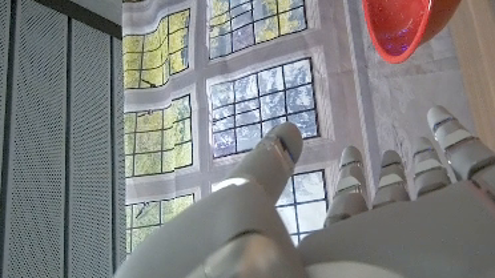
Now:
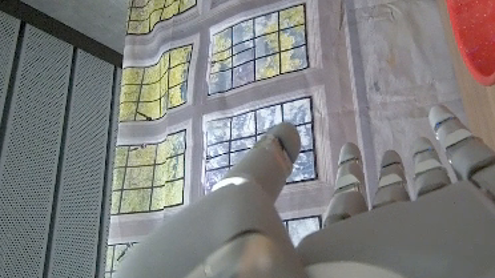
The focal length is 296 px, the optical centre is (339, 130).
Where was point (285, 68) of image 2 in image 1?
[284, 30]
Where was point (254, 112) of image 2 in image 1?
[256, 75]
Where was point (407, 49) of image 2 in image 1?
hidden
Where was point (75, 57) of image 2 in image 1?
[70, 28]
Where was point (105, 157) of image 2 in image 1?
[110, 123]
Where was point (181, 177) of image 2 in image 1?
[189, 140]
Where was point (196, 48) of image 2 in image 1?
[193, 13]
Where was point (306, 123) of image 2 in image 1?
[307, 83]
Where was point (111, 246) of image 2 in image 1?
[128, 206]
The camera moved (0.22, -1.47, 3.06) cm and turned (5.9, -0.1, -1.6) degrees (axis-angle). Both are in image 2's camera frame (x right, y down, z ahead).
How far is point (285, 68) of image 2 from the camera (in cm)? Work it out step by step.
Match in image 1: (284, 30)
Lens distortion: small, but non-square pixels can throw off triangulation
Estimated depth ~ 67.0 cm
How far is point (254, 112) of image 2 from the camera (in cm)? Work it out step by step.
Match in image 1: (256, 75)
Lens distortion: small
With the camera's turn undone = (256, 75) rotated by (-5.9, 0.1, 1.6) degrees = (259, 104)
Shift in y = 104 - 112 = -8 px, too small to triangulate
Estimated depth ~ 66.3 cm
